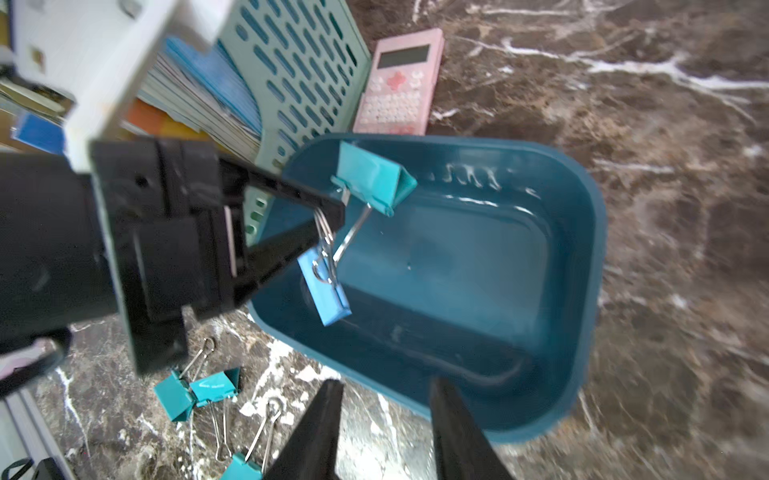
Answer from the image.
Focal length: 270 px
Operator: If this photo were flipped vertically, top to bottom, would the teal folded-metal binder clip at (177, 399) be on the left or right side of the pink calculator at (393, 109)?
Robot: left
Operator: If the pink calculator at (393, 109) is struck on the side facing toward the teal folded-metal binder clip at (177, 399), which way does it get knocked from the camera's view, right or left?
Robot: right
